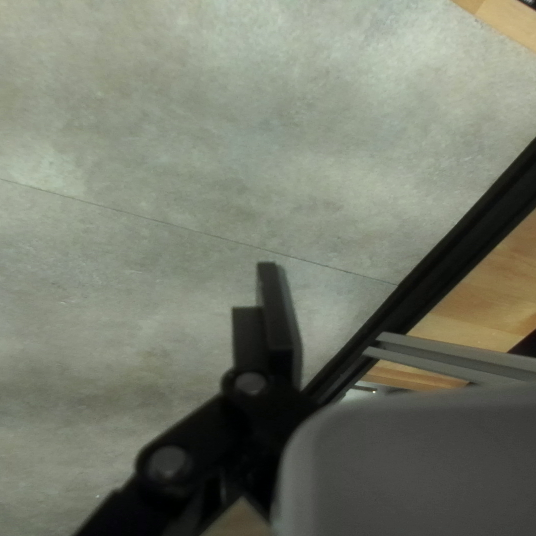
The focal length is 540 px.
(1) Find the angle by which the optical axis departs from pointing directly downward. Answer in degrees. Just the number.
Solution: 46
